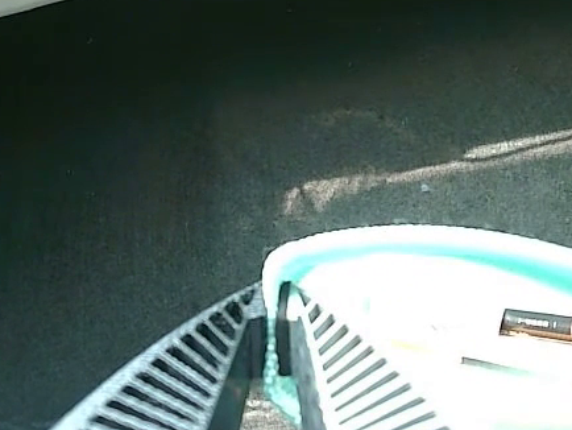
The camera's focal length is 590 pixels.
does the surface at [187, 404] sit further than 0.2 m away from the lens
No.
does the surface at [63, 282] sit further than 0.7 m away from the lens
No.
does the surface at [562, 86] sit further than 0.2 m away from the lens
Yes.
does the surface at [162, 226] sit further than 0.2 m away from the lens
Yes.
